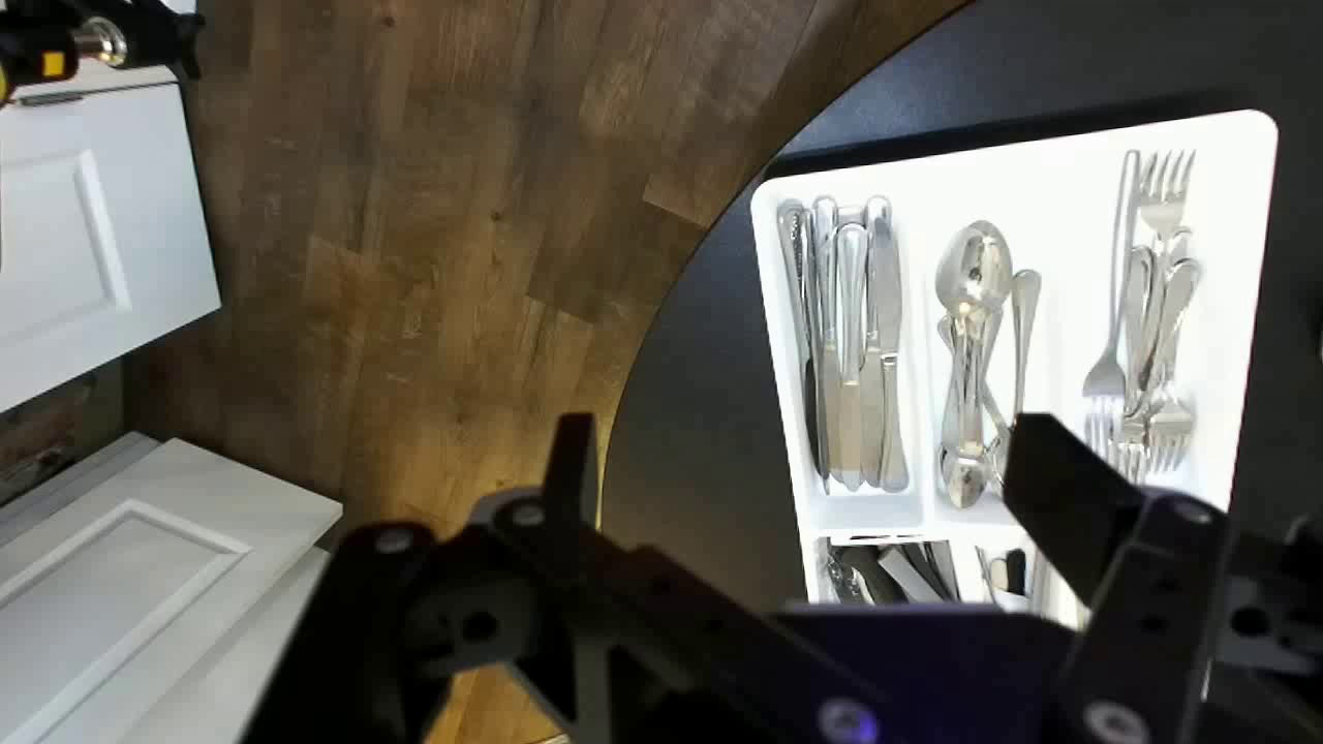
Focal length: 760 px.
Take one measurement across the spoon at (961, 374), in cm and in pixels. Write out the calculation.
True span: about 19.9 cm
Endpoints: (947, 489), (981, 221)
Apparent span = sqrt((981 - 947)^2 + (489 - 221)^2) = 270 px
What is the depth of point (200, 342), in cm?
170.1
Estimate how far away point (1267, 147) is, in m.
0.410
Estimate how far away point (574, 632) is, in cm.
9.5
